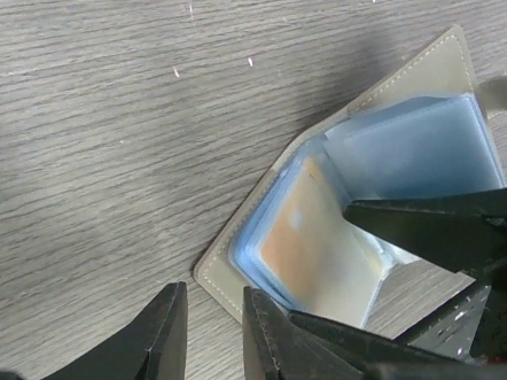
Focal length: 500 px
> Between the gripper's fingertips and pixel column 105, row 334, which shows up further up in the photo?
the gripper's fingertips
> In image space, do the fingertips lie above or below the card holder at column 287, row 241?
below
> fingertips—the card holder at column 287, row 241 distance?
around 3.1 in
